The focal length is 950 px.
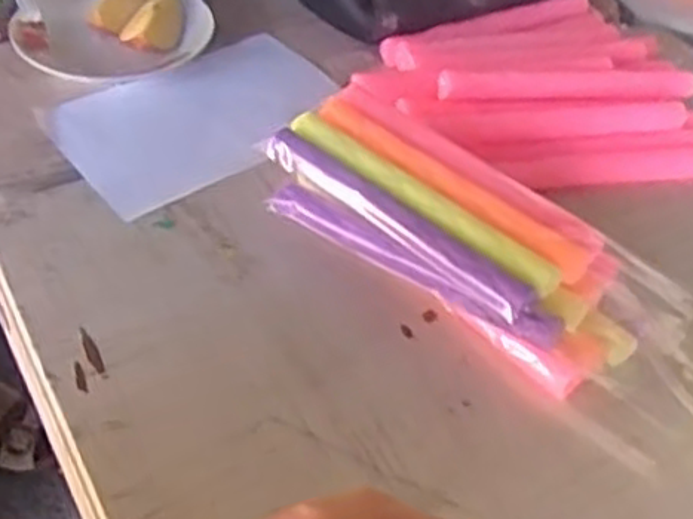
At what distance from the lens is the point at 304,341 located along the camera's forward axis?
1.780 feet

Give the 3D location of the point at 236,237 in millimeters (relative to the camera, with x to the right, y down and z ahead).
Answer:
(-69, -14, 599)

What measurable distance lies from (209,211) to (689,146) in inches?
13.31

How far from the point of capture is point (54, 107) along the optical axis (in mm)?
669

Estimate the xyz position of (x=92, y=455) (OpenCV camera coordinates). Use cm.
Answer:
(-12.8, 9.9, 47.8)

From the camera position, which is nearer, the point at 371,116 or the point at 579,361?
the point at 579,361

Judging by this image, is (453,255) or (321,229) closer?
(453,255)

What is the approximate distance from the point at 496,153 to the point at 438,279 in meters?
0.156

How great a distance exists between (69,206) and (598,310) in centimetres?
33.6

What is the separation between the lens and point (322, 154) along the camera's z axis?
587 millimetres

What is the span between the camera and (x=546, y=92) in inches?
26.84

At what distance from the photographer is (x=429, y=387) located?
0.525 meters

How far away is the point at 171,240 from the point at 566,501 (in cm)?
28.3

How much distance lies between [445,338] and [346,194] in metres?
0.102

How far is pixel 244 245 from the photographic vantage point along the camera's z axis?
0.598 metres

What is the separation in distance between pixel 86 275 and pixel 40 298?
1.19 inches

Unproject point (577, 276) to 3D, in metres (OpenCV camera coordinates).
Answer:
(0.130, 0.010, 0.536)

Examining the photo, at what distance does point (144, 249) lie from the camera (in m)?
0.588

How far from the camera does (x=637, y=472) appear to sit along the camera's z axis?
0.491 metres

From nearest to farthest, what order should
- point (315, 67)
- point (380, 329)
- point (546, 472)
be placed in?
point (546, 472)
point (380, 329)
point (315, 67)

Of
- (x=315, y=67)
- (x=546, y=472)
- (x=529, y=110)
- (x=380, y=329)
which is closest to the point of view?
(x=546, y=472)

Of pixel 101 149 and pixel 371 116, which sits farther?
pixel 101 149

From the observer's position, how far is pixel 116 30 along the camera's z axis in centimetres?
73.1
